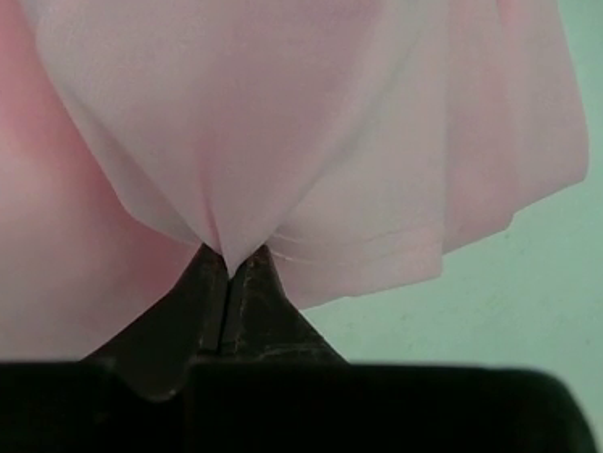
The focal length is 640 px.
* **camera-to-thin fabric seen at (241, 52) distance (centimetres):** 18.4
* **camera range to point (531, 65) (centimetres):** 26.2
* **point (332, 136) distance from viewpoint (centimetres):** 18.4
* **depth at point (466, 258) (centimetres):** 28.9
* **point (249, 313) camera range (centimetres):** 9.9
